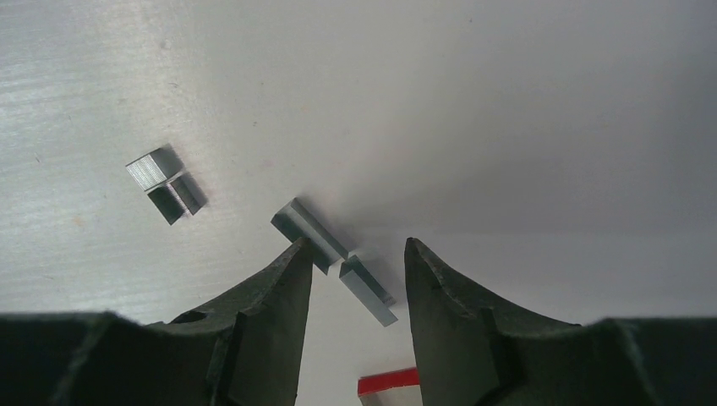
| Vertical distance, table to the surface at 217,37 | 0.0 cm |
